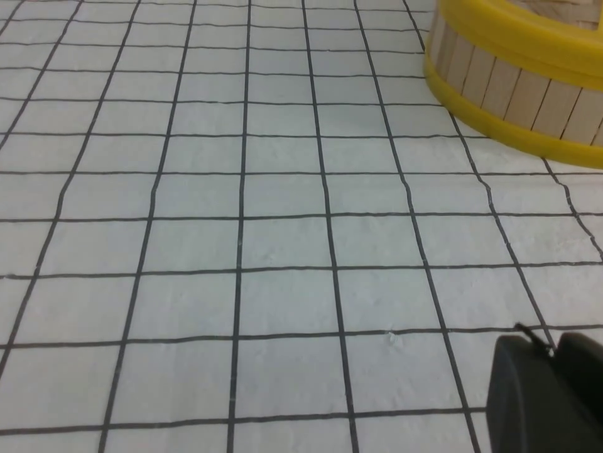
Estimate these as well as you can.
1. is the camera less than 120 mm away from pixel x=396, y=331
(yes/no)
No.
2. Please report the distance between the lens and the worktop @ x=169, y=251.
288 mm or so.
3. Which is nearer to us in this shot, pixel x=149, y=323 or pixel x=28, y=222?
Pixel x=149, y=323 is closer.
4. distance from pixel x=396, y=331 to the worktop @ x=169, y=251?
I'd say 120 mm.
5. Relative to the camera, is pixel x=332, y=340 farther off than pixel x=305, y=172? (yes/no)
No.
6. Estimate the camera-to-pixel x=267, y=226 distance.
I'd estimate 305 mm.
